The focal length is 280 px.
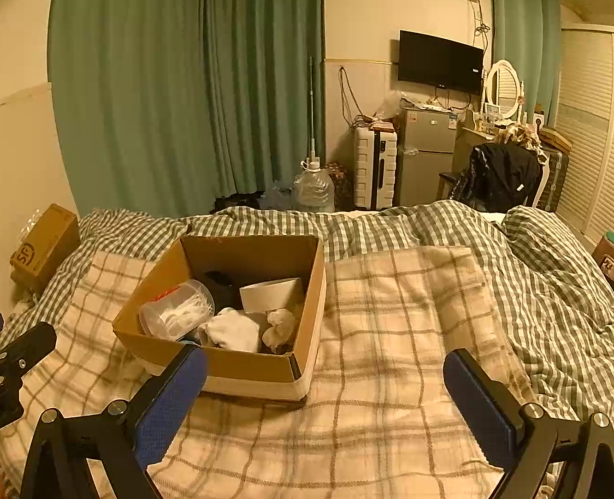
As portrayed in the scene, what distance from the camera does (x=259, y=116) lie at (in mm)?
1944

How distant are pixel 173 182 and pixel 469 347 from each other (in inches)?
65.30

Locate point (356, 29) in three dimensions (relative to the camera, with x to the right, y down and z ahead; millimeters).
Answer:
(322, -1623, 1591)

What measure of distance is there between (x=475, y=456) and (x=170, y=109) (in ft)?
5.97

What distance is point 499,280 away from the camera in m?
0.34

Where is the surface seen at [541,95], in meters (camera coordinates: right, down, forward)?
(2.062, -1.442, 1.597)

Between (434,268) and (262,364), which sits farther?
(434,268)

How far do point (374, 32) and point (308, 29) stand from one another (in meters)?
0.48

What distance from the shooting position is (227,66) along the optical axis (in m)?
1.72

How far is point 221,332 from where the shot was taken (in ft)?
0.94

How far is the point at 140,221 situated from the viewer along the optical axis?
24.15 inches

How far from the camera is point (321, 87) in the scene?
6.031ft

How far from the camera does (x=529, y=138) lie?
1.01 m

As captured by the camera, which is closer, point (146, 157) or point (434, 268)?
point (434, 268)

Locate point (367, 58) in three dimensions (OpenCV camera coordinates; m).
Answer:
(0.417, -1.414, 1.711)

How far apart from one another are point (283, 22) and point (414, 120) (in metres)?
1.18

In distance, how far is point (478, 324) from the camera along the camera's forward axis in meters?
0.29

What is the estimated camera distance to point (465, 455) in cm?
17.6

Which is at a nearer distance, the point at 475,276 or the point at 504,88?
the point at 475,276

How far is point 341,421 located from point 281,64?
215.4 cm

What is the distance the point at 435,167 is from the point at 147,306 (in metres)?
1.94

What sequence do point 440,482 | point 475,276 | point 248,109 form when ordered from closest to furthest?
point 440,482 < point 475,276 < point 248,109

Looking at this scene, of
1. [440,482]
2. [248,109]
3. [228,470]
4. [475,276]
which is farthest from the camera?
[248,109]
